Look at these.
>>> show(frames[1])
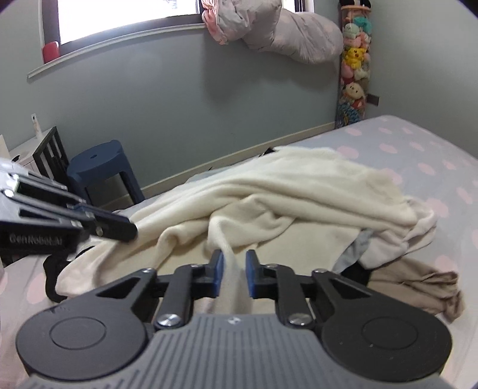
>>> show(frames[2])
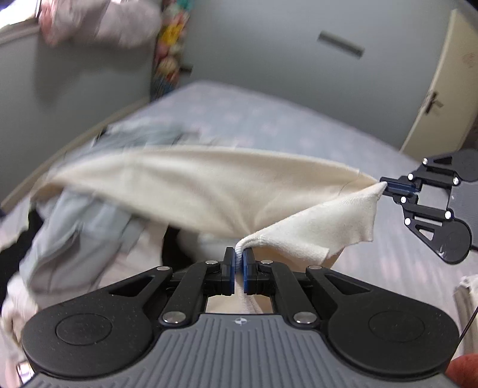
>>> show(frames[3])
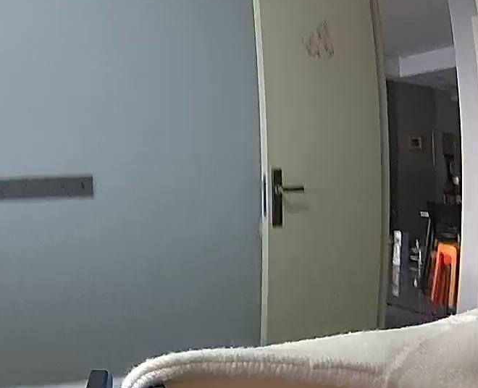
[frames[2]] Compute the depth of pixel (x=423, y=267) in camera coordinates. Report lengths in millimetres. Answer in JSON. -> {"value_mm": 474}
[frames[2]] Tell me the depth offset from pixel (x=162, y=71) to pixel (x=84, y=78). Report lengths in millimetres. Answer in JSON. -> {"value_mm": -712}
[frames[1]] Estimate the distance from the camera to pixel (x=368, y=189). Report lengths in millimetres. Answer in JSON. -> {"value_mm": 306}
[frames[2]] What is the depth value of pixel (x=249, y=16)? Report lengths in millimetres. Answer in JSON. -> {"value_mm": 1437}
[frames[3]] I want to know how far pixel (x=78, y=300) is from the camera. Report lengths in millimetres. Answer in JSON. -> {"value_mm": 2063}
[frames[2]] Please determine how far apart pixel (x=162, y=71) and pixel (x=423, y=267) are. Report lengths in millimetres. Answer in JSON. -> {"value_mm": 2259}
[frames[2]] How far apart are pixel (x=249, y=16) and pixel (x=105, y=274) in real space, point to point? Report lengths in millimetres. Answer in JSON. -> {"value_mm": 2082}
